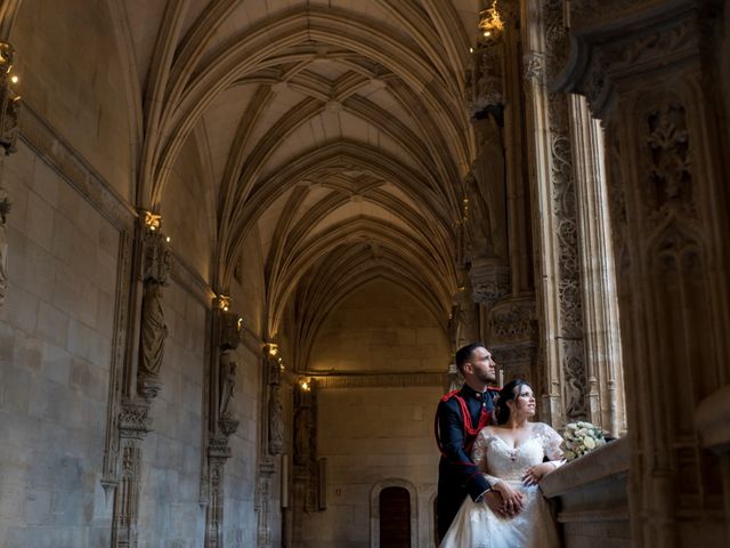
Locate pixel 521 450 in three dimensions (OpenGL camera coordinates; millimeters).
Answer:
(801, -900, -4762)

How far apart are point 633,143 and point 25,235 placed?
913cm

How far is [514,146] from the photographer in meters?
9.30

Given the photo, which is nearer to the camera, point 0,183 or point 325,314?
point 0,183

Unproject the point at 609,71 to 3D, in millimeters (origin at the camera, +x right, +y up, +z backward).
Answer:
(834, 690, -3178)

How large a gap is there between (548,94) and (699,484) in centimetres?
584

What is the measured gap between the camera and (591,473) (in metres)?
3.65

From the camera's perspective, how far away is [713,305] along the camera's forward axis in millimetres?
2797

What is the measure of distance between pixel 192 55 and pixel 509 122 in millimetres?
8242

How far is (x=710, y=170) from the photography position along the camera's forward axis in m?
2.85

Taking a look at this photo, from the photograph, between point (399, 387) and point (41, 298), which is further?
point (399, 387)

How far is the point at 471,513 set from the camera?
4691mm

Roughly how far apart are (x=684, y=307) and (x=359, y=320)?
29.7 metres

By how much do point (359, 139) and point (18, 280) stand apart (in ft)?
42.0

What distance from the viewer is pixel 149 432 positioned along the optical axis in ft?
48.2

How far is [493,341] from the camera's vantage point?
858 centimetres

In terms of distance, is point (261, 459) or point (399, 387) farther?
point (399, 387)

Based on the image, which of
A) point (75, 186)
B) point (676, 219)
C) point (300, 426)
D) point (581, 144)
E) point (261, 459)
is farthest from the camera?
point (300, 426)

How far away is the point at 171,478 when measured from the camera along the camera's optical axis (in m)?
16.3

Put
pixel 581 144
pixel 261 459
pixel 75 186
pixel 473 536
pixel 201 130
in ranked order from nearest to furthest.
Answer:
pixel 473 536
pixel 581 144
pixel 75 186
pixel 201 130
pixel 261 459

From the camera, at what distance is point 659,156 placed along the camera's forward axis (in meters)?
3.04

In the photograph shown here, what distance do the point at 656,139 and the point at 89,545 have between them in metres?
11.3

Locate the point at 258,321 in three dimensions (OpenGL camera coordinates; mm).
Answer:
(-2827, -1255, -24719)
